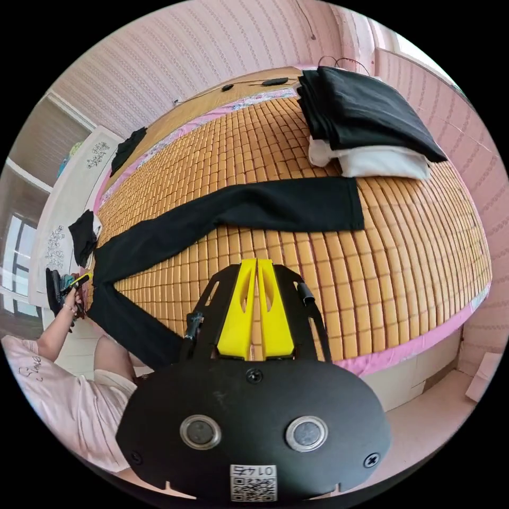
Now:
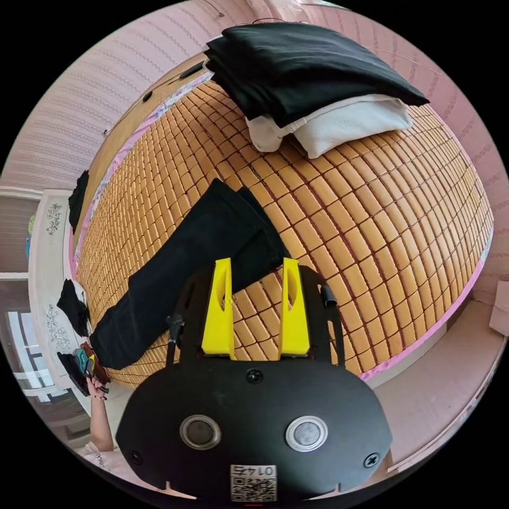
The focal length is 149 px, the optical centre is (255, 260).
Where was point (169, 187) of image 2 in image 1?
[231, 165]
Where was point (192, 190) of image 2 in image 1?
[250, 172]
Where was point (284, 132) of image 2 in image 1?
[333, 155]
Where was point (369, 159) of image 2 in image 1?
[387, 193]
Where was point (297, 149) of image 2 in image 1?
[336, 169]
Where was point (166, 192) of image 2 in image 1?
[227, 167]
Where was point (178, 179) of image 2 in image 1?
[242, 161]
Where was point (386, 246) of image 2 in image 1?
[384, 252]
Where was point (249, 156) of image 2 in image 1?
[302, 164]
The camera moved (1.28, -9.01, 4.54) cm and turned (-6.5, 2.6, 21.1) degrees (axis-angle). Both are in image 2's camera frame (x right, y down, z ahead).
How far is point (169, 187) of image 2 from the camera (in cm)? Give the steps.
Same point in image 1: (231, 165)
Lens distortion: too large to triangulate
Estimated depth ≈ 26.3 cm
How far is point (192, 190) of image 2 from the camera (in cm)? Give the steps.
Same point in image 1: (250, 172)
Lens distortion: too large to triangulate
Estimated depth ≈ 24.2 cm
